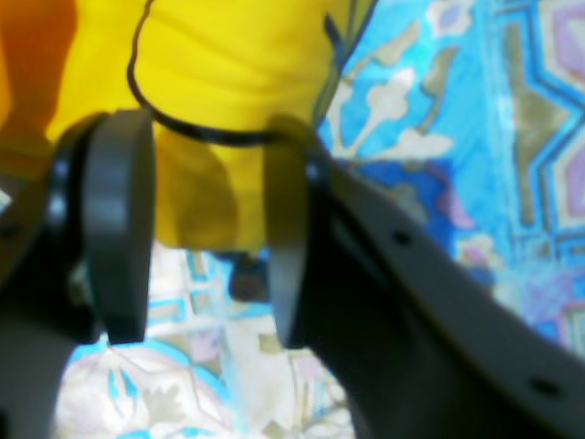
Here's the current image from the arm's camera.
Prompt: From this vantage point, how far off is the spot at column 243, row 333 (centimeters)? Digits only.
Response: 18.8

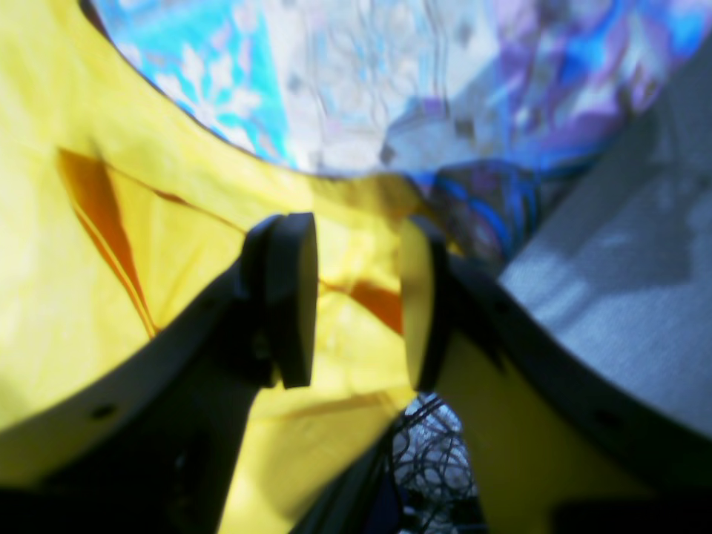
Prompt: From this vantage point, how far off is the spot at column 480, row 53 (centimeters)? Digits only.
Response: 15.6

